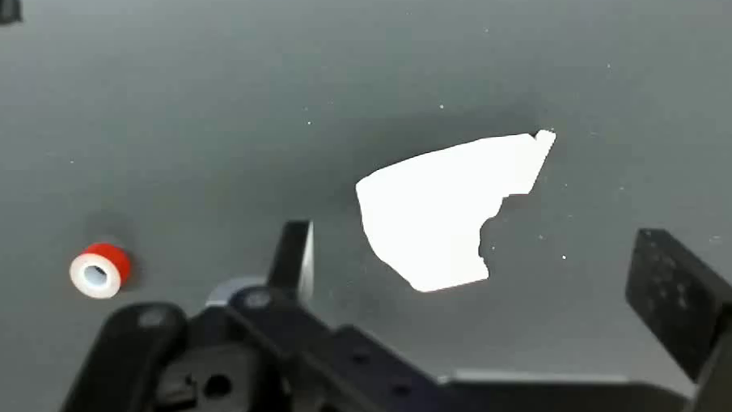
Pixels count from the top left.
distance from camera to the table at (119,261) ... 60.8 centimetres.
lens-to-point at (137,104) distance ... 54.9 centimetres.
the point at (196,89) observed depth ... 53.9 centimetres.
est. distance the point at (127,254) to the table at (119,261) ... 1.3 centimetres.
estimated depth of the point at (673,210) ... 55.8 centimetres.
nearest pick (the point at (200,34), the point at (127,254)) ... The point at (200,34).
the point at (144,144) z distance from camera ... 56.6 centimetres.
